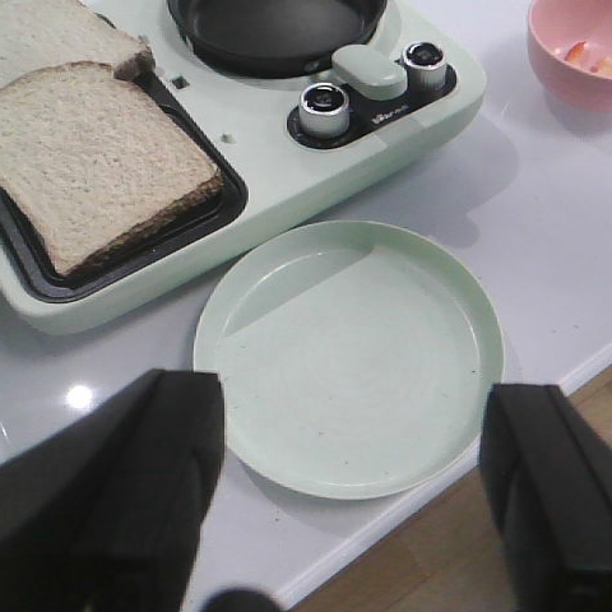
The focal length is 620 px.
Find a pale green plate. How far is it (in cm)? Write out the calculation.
Position in the image: (349, 352)
Edge pixels: (298, 228), (407, 489)
Size in pixels = √((407 - 298)² + (489 - 228)²) = 283 px
Real size ≈ 18.0 cm
Depth = focal length × real size / size in pixels = 620 × 18.0 / 283 = 39.4 cm
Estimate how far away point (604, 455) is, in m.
0.090
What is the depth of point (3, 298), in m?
0.408
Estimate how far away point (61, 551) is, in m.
0.073
